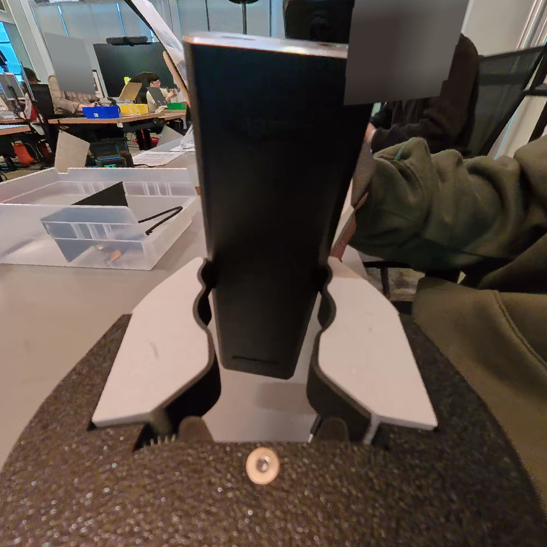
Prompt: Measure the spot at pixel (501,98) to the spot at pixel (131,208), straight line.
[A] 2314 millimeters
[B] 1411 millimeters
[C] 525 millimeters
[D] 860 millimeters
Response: [B]

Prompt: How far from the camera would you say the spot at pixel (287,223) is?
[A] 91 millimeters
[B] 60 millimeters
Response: [A]

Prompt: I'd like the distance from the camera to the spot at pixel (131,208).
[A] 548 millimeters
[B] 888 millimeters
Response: [A]

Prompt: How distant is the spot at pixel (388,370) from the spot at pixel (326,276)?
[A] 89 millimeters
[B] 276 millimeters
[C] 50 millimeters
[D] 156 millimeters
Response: [C]

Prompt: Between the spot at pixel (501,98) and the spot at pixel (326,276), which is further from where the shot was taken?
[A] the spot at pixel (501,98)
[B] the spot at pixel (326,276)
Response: [A]

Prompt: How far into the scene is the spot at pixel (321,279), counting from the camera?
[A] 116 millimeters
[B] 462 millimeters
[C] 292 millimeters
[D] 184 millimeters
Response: [A]

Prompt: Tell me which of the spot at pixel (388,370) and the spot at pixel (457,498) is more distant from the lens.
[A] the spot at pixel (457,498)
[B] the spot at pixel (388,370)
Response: [B]

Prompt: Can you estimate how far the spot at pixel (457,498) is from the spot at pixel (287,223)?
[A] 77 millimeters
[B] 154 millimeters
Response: [A]

